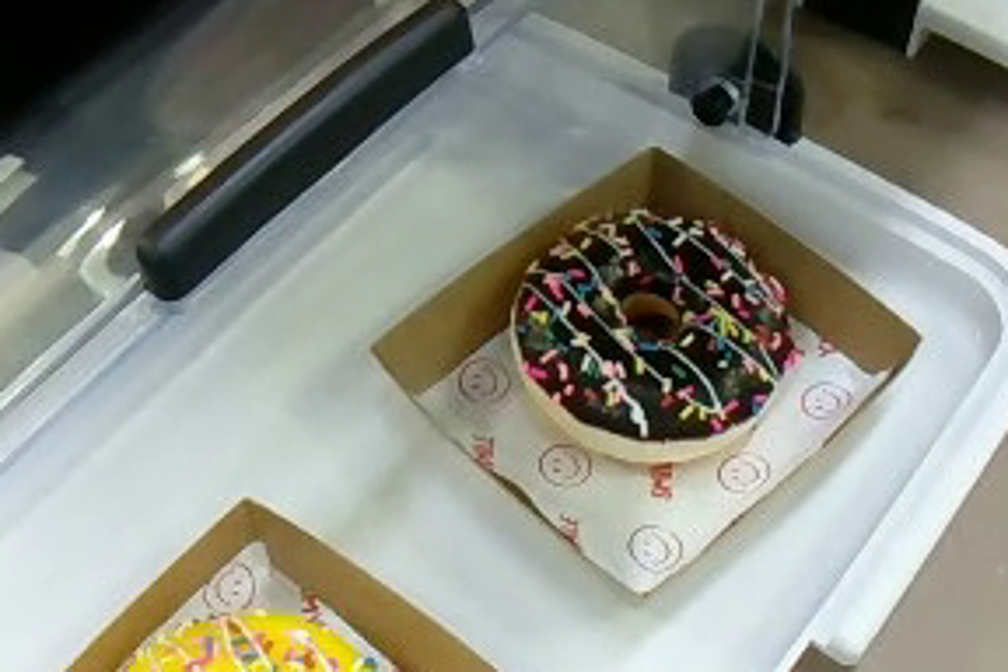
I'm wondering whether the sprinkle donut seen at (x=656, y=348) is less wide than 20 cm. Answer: yes
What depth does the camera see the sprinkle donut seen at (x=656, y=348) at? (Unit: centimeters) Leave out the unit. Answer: 40.9
